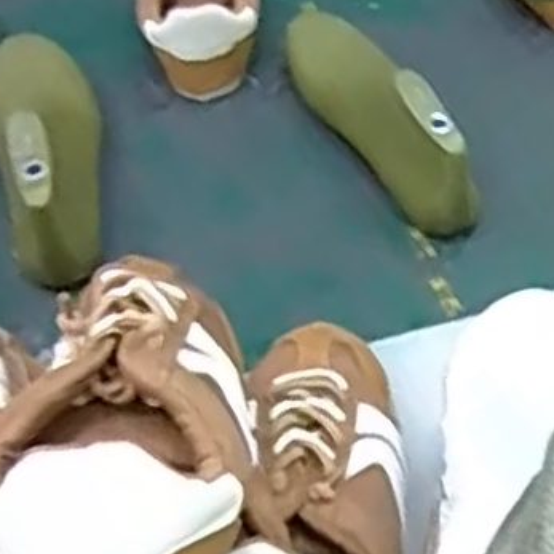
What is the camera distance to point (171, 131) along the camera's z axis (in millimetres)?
866

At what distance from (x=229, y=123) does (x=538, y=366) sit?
387 millimetres

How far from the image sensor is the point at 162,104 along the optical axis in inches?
34.77

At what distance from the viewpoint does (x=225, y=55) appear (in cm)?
86.1

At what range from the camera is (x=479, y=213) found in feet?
2.535

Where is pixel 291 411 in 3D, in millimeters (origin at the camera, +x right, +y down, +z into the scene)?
(8, 71, 573)

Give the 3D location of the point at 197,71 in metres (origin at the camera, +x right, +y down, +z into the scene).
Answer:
(-0.064, -0.168, 0.871)

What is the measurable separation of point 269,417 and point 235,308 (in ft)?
0.578

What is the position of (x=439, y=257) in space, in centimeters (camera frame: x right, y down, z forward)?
(11.7, -1.4, 75.7)

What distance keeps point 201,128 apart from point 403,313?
0.257 meters

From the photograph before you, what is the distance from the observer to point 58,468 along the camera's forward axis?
34.3cm

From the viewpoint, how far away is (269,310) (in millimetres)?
727

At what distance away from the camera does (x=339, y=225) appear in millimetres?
780

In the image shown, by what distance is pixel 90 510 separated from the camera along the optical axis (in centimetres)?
34.0

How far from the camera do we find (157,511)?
0.342 meters
